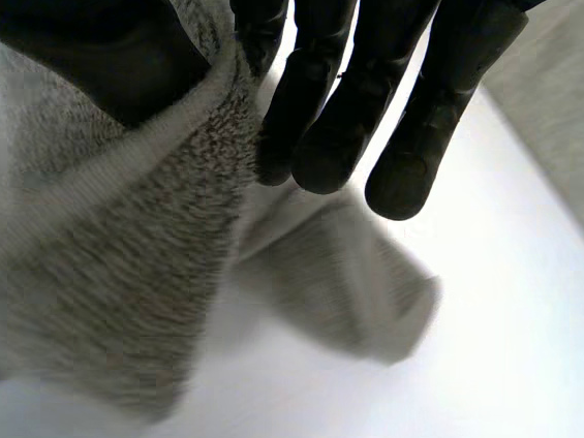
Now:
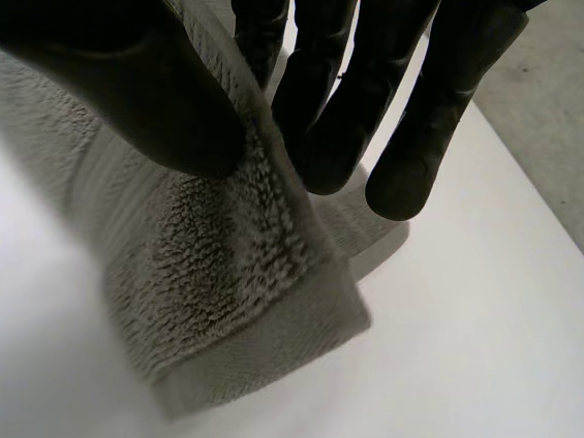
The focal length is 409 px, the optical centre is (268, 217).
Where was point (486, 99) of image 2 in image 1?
[572, 195]
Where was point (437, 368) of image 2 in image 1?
out of view
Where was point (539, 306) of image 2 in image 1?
out of view
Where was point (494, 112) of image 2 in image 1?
[582, 210]
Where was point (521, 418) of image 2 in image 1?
out of view
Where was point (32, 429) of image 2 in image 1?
out of view
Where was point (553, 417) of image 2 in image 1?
out of view
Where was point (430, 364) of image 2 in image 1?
out of view
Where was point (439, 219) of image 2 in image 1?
[537, 348]
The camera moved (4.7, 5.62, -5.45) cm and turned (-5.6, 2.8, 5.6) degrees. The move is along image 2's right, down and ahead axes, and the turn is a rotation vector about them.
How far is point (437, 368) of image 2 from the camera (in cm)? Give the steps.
Same point in image 1: out of view, so can't triangulate
Depth by eye ≈ 34.3 cm
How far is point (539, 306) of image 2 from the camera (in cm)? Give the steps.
Same point in image 1: out of view, so can't triangulate
Depth by eye ≈ 45.7 cm
